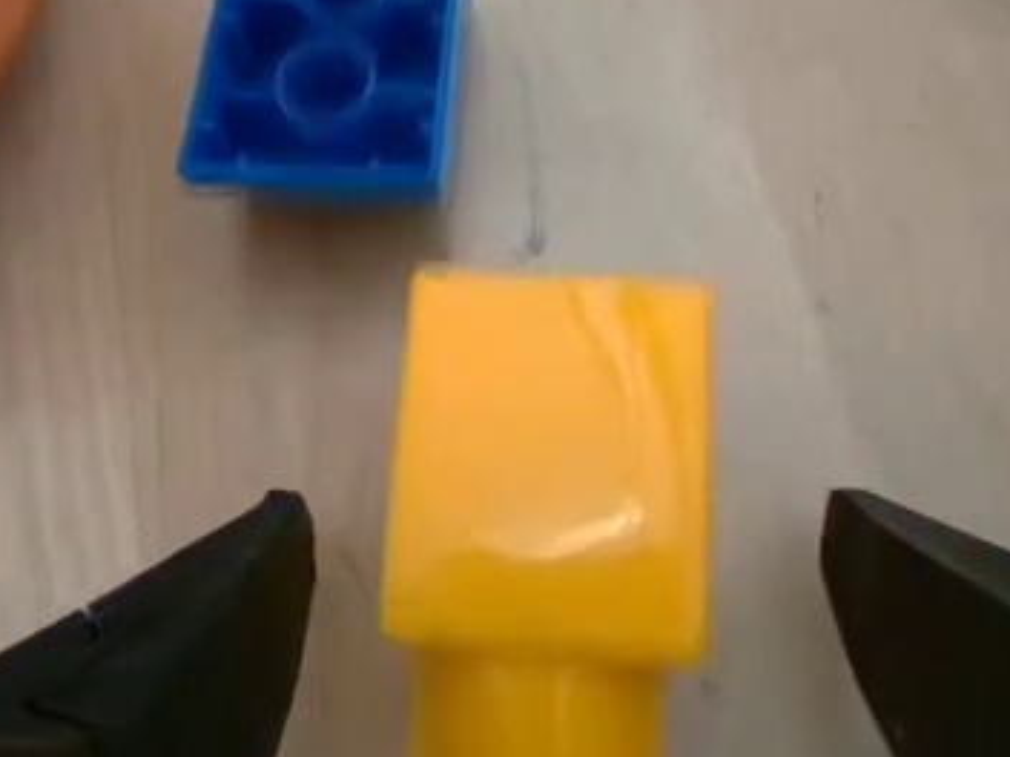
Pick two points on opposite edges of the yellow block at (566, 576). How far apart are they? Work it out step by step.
Actual size ~ 3.0 cm
Edge pixels: (387, 567), (705, 583)
Size in pixels = sqrt((705 - 387)**2 + (583 - 567)**2) = 318 px
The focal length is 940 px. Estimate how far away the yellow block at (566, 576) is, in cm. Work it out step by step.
Distance from the camera = focal length * actual size / size in pixels = 940 * 3.0 / 318 = 8.9 cm
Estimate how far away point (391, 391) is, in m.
0.127
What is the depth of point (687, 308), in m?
0.096
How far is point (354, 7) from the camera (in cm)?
12.2
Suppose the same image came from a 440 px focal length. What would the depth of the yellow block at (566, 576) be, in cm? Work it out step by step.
Distance from the camera = focal length * actual size / size in pixels = 440 * 3.0 / 318 = 4.2 cm
